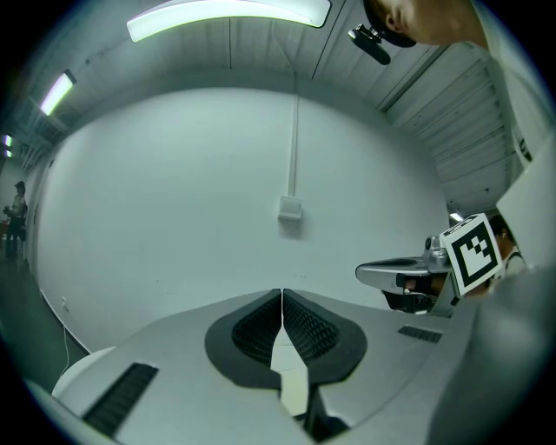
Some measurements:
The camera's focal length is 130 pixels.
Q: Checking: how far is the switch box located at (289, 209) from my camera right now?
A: approx. 49.3 cm
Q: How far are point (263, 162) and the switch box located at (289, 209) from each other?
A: approx. 24.7 cm
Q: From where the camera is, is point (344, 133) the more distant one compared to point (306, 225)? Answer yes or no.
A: yes
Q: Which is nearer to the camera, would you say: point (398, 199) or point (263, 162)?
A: point (263, 162)
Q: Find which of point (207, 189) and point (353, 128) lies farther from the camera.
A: point (353, 128)
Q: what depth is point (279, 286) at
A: approx. 48.4 cm
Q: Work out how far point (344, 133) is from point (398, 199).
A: approx. 54.4 cm
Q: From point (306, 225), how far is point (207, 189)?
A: approx. 43.8 cm
